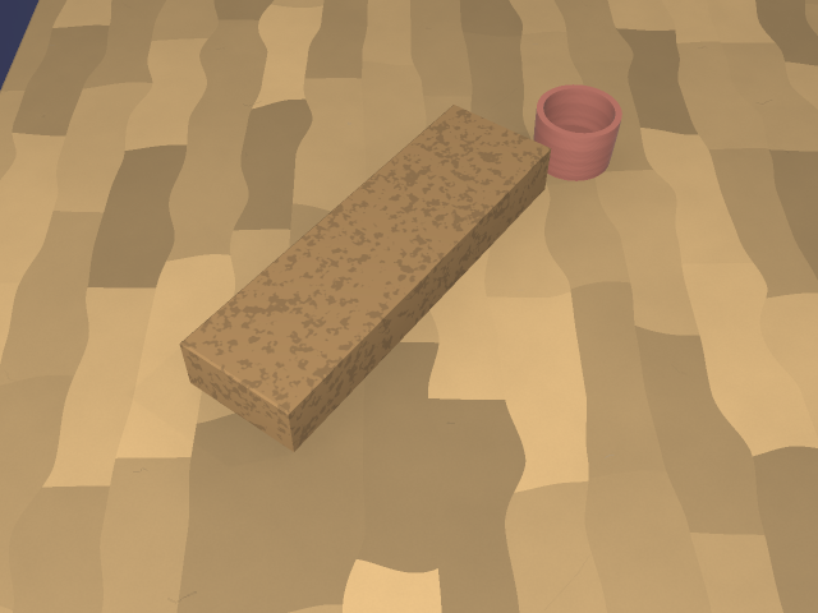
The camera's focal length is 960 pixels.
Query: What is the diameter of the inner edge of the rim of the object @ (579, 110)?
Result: 33 mm.
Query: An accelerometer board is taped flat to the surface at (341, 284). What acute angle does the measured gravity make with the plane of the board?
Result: 90°.
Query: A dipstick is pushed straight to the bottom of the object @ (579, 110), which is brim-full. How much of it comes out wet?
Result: 21 mm.
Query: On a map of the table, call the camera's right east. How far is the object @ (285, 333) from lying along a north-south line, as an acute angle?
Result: 36°.
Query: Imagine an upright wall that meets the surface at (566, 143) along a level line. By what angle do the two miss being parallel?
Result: 1°.
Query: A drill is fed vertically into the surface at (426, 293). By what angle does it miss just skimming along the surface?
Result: 0°.
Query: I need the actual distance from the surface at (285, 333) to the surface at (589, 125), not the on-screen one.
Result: 198 mm.
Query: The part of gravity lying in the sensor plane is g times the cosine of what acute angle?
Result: 49°.
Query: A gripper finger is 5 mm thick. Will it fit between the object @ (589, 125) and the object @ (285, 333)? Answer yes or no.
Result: Yes.
